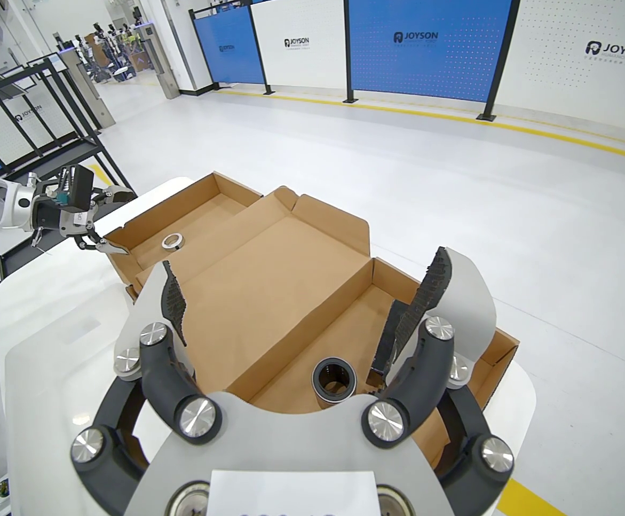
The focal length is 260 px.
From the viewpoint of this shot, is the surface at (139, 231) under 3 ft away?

Yes

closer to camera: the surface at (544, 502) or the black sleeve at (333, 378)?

The black sleeve at (333, 378)

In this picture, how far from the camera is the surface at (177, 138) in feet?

9.6 ft

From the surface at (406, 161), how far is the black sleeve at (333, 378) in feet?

6.2 ft

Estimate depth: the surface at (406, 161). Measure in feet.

6.2 ft

